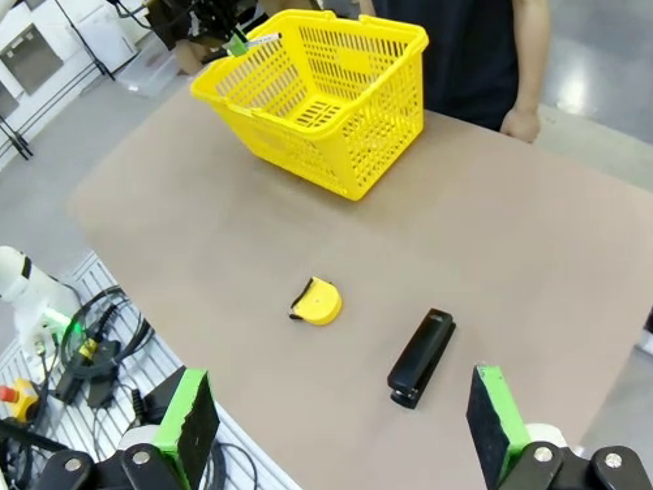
Could you estimate how far the spot at pixel <348, 469> is from the camera (centimeters)? Digits only.
Answer: 50.8
please estimate depth for the spot at pixel <52, 98>
Measure in centimeters. Digits only.
Answer: 388.8
From this vantage point, how far off is the spot at pixel <575, 446> (centimeters)? Digits only.
Answer: 43.5
